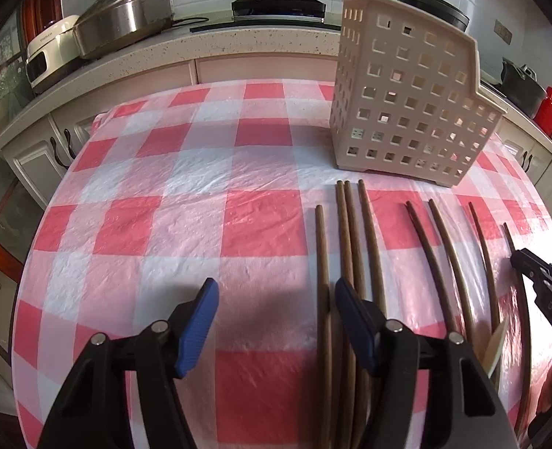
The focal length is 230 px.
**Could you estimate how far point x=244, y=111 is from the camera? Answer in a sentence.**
The depth is 251mm.

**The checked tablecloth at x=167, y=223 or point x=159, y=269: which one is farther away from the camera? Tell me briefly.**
Looks like the checked tablecloth at x=167, y=223.

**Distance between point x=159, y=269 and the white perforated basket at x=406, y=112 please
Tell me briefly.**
Just about 208mm.

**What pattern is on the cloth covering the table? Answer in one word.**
Checked

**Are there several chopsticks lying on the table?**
Yes, there are several.

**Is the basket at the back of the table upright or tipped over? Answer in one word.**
Upright

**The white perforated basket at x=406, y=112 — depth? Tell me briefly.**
Close to 134mm.

